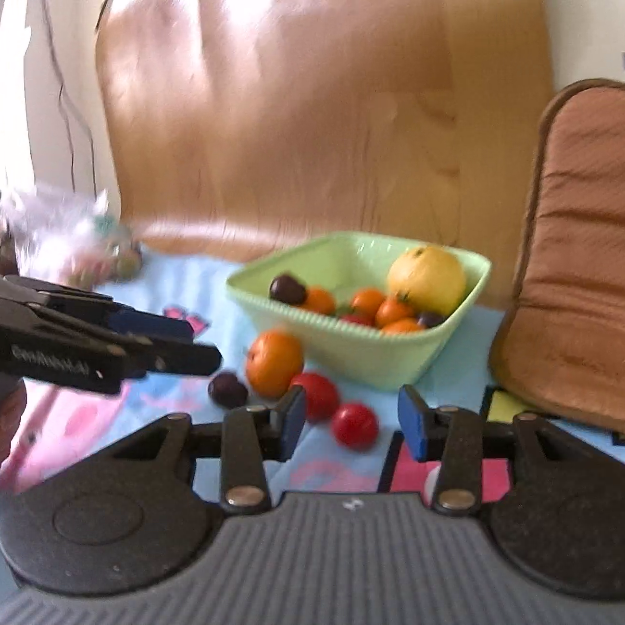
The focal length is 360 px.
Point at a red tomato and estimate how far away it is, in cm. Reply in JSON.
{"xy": [355, 424], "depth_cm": 17.4}
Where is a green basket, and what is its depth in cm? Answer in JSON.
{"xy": [341, 263], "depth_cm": 36.3}
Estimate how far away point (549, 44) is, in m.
0.203
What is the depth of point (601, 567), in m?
0.033
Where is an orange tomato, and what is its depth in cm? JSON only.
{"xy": [392, 309], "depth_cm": 26.0}
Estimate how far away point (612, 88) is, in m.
0.195
